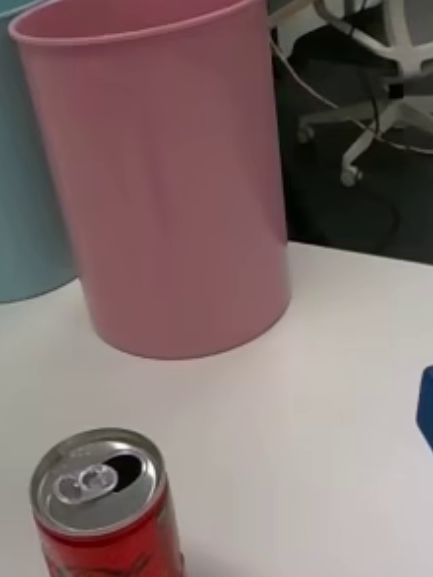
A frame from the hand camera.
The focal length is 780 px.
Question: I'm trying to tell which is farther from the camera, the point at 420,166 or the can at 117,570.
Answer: the point at 420,166

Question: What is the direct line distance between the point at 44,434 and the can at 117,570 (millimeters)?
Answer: 201 millimeters

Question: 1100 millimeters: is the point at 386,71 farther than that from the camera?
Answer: yes

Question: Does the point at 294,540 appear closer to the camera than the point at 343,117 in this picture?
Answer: yes

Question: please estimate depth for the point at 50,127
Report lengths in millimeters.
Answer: 453 millimeters

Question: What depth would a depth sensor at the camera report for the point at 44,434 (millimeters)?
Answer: 477 millimeters

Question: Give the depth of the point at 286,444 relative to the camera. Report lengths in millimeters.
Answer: 448 millimeters

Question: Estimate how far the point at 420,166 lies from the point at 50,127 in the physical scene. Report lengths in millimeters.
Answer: 2303 millimeters

